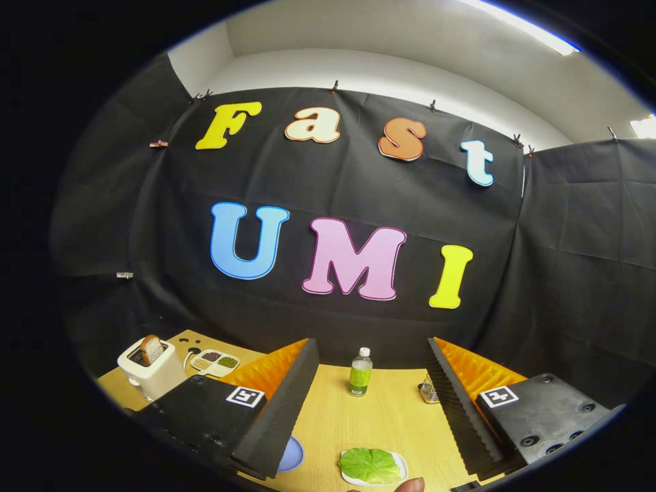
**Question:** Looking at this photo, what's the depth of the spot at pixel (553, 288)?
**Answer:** 0.525 metres.

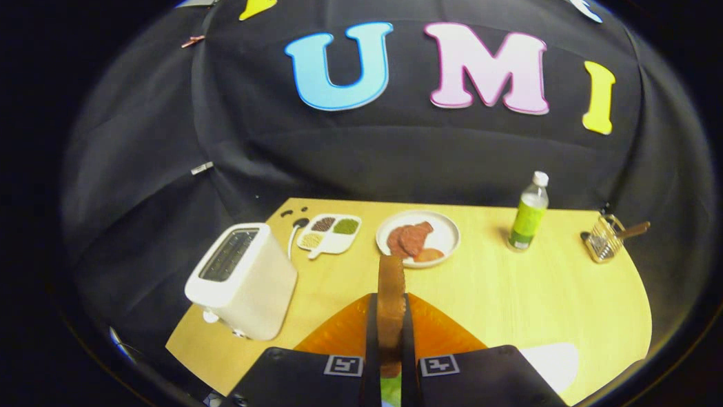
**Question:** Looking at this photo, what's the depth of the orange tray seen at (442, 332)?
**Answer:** 0.086 metres.

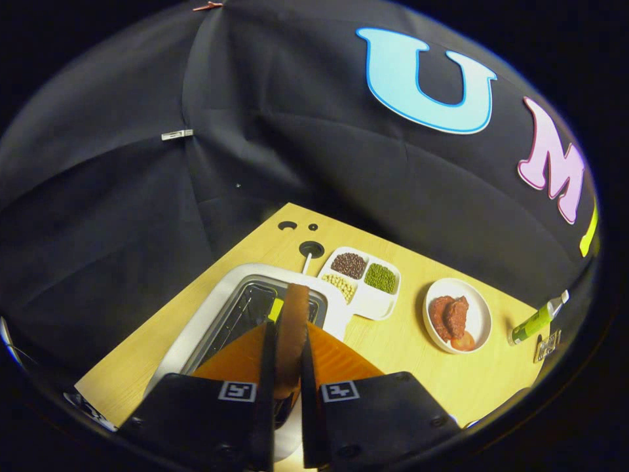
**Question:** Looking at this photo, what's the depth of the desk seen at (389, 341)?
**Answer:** 0.306 metres.

